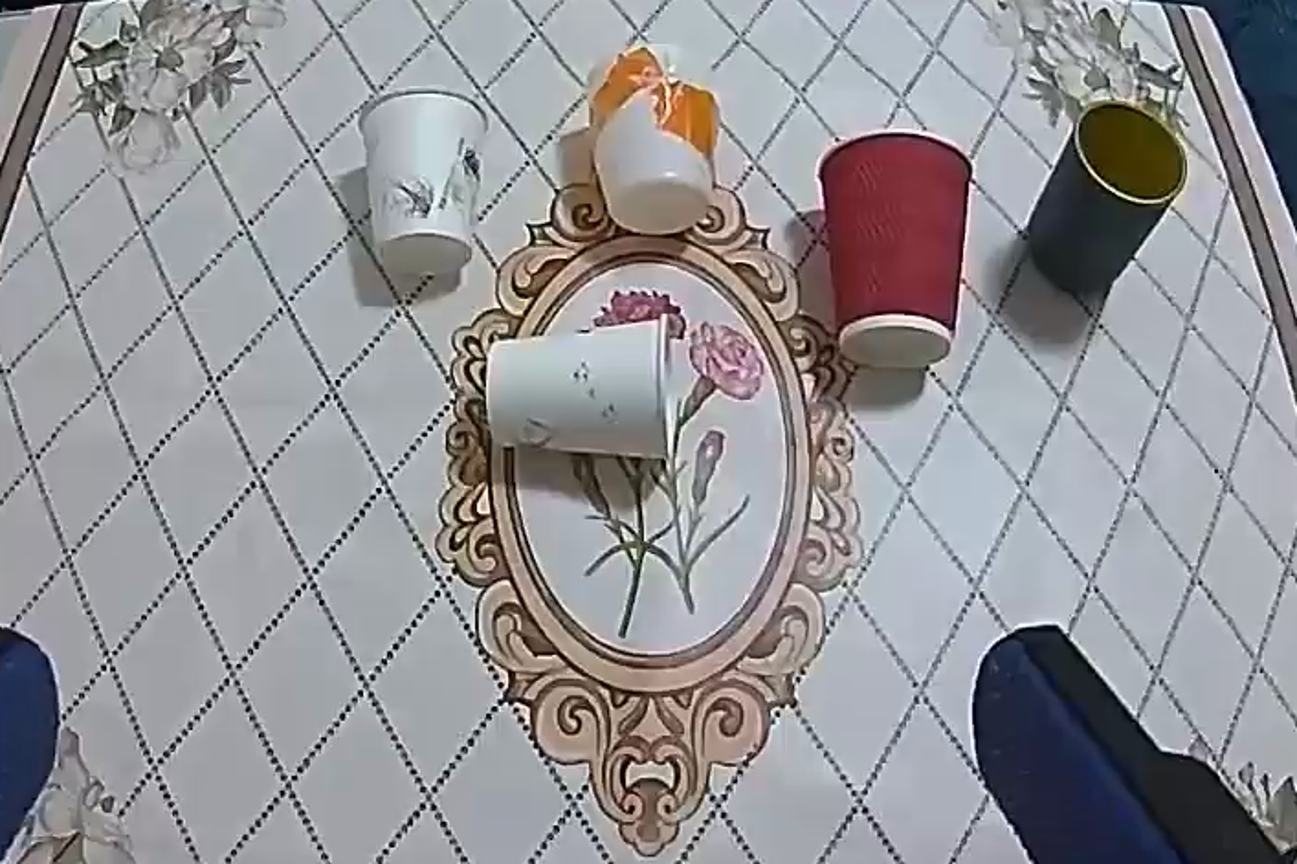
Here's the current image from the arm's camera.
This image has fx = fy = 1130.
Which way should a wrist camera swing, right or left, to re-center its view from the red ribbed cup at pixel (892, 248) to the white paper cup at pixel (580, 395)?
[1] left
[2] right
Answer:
[1] left
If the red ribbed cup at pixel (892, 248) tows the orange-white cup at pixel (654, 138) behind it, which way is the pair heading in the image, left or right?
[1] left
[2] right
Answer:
[2] right
